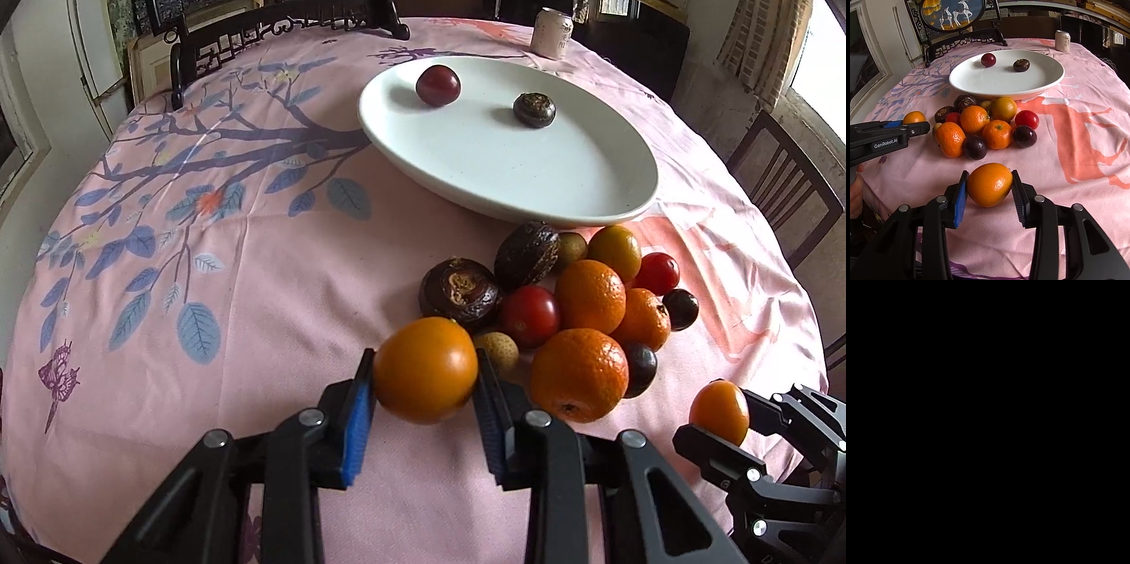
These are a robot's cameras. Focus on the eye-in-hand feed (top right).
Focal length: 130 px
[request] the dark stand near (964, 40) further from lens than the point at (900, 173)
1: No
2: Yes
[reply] 2
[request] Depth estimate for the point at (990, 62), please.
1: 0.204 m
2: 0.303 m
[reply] 2
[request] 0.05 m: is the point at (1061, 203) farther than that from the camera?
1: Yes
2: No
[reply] 1
